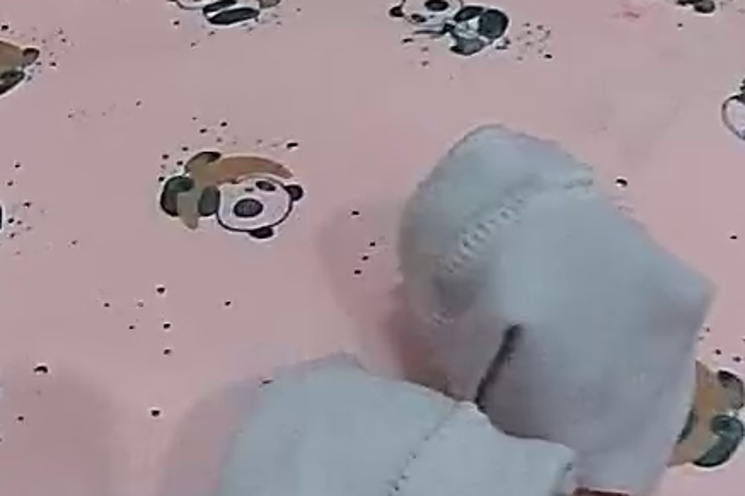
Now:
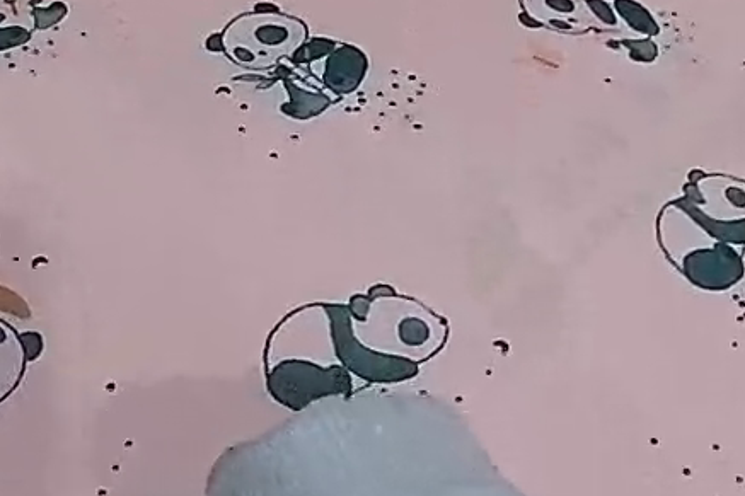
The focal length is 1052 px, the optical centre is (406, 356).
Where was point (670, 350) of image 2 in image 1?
[739, 184]
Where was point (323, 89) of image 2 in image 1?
[478, 36]
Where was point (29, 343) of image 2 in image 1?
[293, 191]
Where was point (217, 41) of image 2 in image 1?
[397, 11]
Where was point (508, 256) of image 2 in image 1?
[620, 131]
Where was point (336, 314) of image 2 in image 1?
hidden
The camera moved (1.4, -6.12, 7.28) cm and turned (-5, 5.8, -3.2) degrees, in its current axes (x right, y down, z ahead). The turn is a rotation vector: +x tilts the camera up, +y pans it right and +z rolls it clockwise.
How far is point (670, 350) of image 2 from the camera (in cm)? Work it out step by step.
In image 1: (739, 184)
Lens distortion: too large to triangulate
Estimated depth ≈ 18.6 cm
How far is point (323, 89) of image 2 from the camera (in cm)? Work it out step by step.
In image 1: (478, 36)
Lens distortion: too large to triangulate
Estimated depth ≈ 20.8 cm
